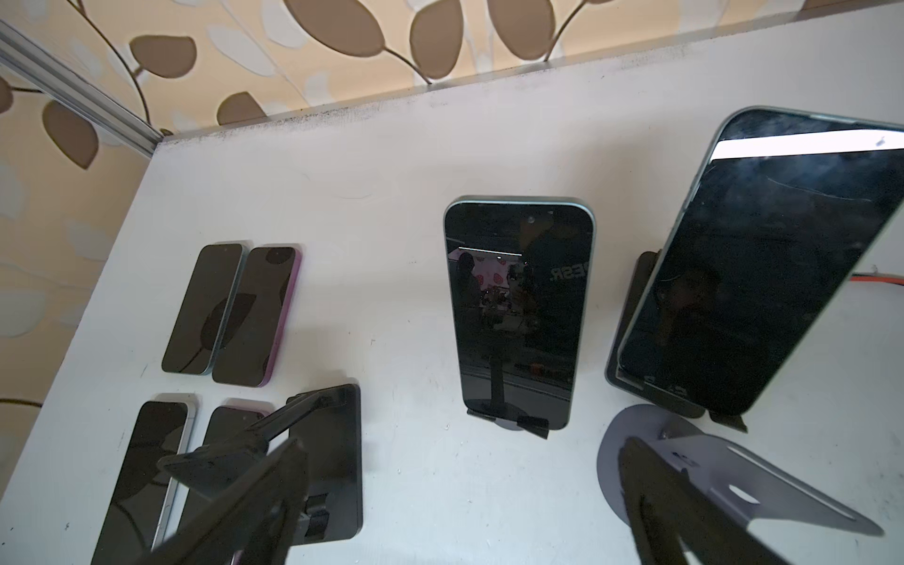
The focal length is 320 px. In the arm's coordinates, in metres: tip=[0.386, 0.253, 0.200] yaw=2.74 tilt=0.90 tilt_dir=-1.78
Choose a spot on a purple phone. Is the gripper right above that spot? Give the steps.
Purple phone: at (246, 358)
Going straight down, the gripper lands at: (514, 438)
Error right in the image: about -0.282 m
Error up in the image: about 0.069 m
Image right, in the arm's axes = (cos(yaw), sin(yaw)) = (cos(2.74), sin(2.74)) = (-0.920, 0.391)
Image up, in the arm's axes = (-sin(yaw), cos(yaw)) = (-0.391, -0.920)
Move = error right * image right + error up * image up = -0.282 * (-0.920, 0.391) + 0.069 * (-0.391, -0.920) = (0.232, -0.174) m
Goal = tip + move = (0.386, 0.253) + (0.232, -0.174) = (0.618, 0.079) m
Length of the move = sqrt(0.232^2 + (-0.174)^2) = 0.290 m
Lined up (within 0.02 m)? 0.290 >= 0.02, so no
